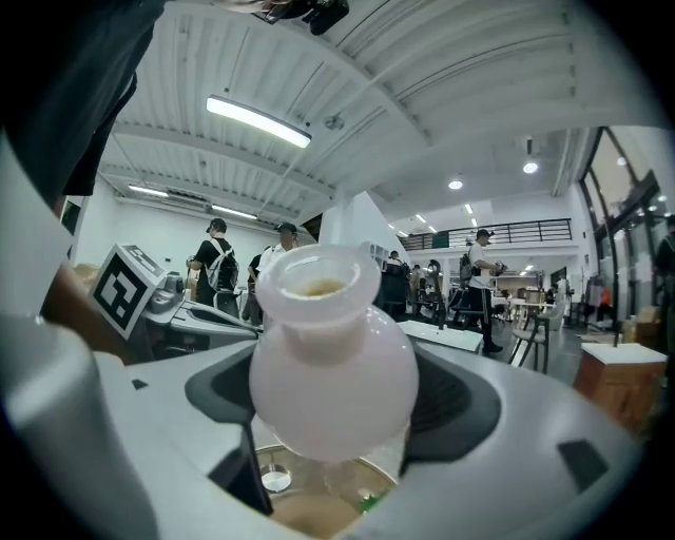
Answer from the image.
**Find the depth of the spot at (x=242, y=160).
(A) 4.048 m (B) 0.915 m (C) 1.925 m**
(C)

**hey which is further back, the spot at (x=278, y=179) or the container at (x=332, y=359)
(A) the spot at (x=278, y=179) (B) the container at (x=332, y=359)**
(A)

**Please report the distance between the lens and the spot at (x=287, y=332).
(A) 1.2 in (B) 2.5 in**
(B)

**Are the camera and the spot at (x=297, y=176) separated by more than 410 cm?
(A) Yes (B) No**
(B)

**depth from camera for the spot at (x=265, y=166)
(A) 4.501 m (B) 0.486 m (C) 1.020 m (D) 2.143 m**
(D)

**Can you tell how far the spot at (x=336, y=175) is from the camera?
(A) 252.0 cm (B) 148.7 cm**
(A)

